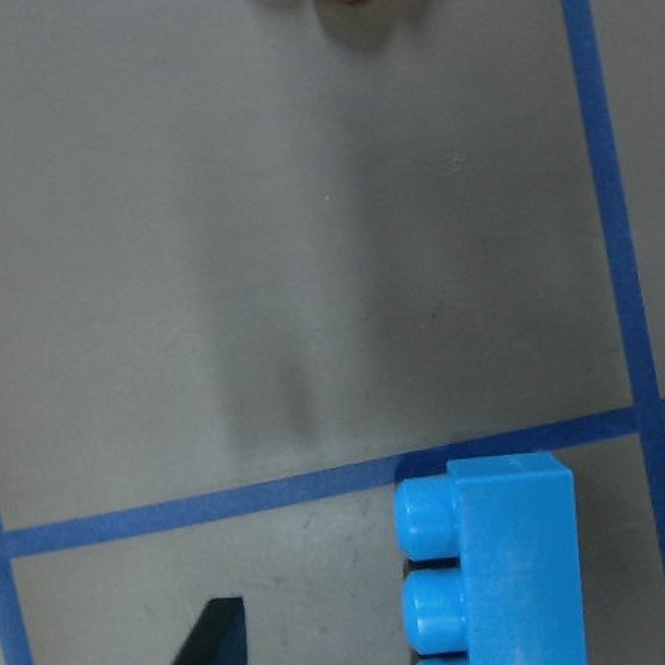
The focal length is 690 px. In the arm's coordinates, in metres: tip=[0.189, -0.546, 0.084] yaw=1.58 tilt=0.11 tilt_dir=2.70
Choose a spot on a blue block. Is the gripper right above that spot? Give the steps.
Blue block: pixel (495, 622)
Where the gripper would land: (439, 535)
Error right in the picture ≈ 0.017 m
Error up in the picture ≈ -0.027 m
Picture right, in the arm's axes = (cos(yaw), sin(yaw)) = (cos(1.58), sin(1.58)) = (-0.009, 1.000)
Picture up, in the arm's axes = (-sin(yaw), cos(yaw)) = (-1.000, -0.009)
Move = error right · picture right + error up · picture up = 0.017 · (-0.009, 1.000) + (-0.027) · (-1.000, -0.009) = (0.027, 0.017) m
Target = tip + move = (0.189, -0.546) + (0.027, 0.017) = (0.216, -0.529) m
Length of the move = √(0.027² + 0.017²) = 0.032 m
Lined up (within 0.02 m)? 0.032 ≥ 0.02, so no
